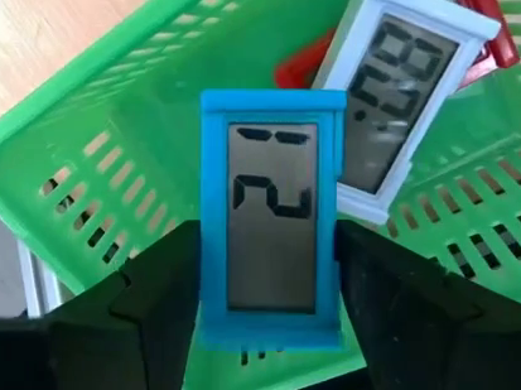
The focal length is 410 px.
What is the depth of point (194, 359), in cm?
14.4
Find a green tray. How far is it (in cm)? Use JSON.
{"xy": [112, 177], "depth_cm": 14.6}
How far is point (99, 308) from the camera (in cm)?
6.1
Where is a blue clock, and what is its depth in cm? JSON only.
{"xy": [273, 217], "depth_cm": 9.9}
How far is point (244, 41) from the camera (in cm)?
13.9
